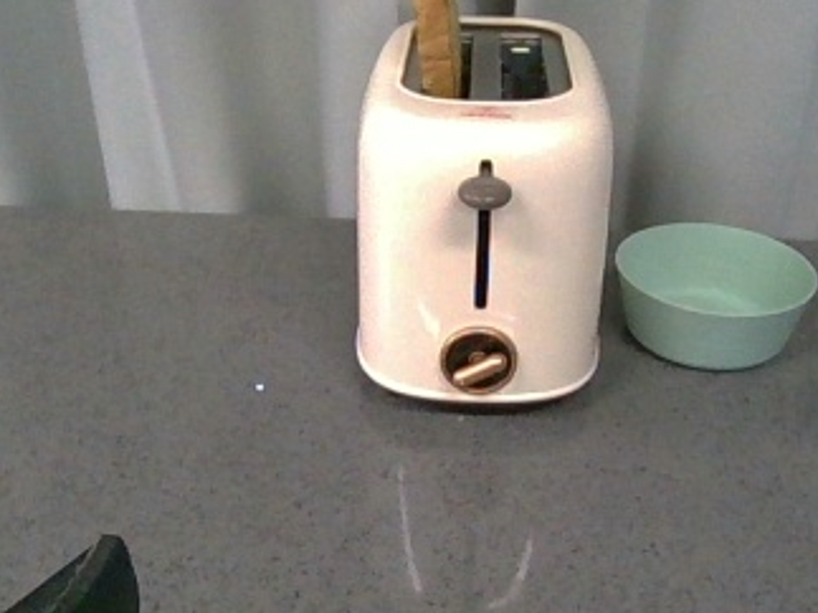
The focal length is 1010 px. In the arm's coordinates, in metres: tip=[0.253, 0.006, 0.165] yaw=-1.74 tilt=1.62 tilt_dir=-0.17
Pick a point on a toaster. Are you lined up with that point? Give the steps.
Toaster: at (479, 211)
Where the gripper would land if lowered straight down: below the image
Error right in the image ≈ 0.015 m
Error up in the image ≈ 0.375 m
Image right, in the arm's axes = (cos(yaw), sin(yaw)) = (cos(-1.74), sin(-1.74)) = (-0.168, -0.986)
Image up, in the arm's axes = (-sin(yaw), cos(yaw)) = (0.986, -0.168)
Move = error right * image right + error up * image up = 0.015 * (-0.168, -0.986) + 0.375 * (0.986, -0.168) = (0.367, -0.078) m
Target = tip + move = (0.253, 0.006) + (0.367, -0.078) = (0.620, -0.072) m
Distance to move = sqrt(0.367^2 + (-0.078)^2) = 0.375 m
Lined up (within 0.02 m)? 0.375 >= 0.02, so no
